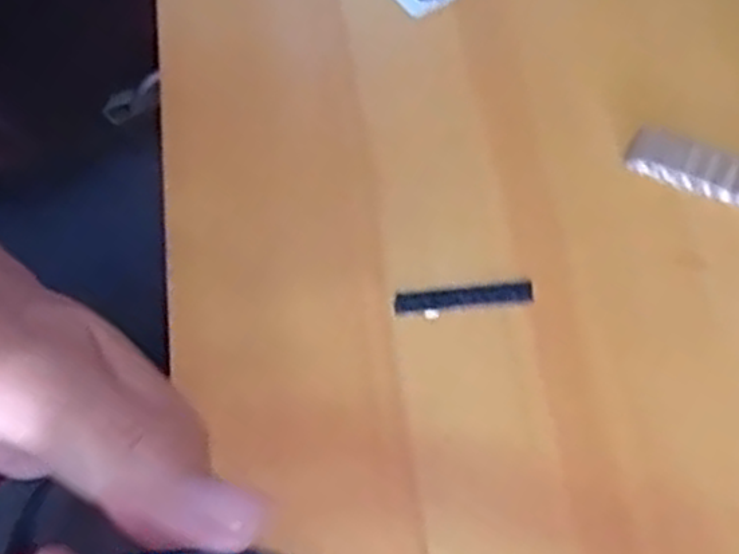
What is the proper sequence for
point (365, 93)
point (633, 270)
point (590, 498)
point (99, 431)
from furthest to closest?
point (365, 93) > point (633, 270) > point (590, 498) > point (99, 431)

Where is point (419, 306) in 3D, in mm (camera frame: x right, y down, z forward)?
(17, 10, 335)

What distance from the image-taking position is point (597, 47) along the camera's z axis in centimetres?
40.1

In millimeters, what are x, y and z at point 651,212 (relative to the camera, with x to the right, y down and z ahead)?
(101, -23, 351)

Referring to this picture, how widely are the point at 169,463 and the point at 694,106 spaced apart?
27.0cm

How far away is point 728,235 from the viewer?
346 mm

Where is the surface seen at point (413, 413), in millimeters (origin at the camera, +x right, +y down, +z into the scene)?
(15, 45, 322)

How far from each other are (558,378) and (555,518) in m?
0.045

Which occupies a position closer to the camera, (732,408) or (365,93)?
(732,408)

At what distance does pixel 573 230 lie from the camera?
348mm

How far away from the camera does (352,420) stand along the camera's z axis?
32.5 centimetres

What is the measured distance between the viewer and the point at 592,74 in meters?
0.392

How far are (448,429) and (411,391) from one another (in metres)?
0.018

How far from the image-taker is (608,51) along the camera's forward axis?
15.75 inches

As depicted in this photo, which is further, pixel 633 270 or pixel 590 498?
pixel 633 270

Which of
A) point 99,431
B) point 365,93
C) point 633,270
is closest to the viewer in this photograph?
point 99,431

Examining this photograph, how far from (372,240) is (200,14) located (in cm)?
13.0

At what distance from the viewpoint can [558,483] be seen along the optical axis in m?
0.309

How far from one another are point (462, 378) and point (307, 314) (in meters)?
0.057

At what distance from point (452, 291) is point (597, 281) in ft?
0.165

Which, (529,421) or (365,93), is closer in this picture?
(529,421)

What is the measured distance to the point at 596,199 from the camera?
35.5cm

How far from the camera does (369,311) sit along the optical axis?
33.5 cm
